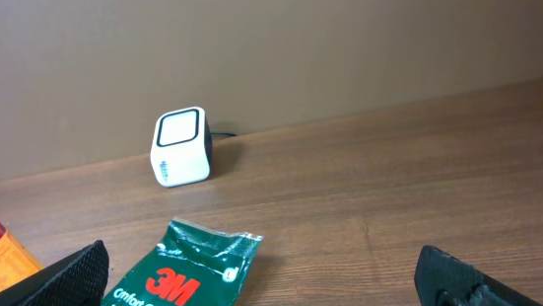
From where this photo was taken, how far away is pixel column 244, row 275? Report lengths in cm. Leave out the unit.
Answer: 30.6
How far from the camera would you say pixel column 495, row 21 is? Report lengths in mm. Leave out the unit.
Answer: 531
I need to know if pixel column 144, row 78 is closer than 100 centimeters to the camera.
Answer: yes
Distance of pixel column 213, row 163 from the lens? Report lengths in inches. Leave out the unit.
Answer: 22.0
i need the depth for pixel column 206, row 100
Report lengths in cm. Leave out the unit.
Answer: 60.7
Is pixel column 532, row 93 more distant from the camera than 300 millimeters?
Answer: yes
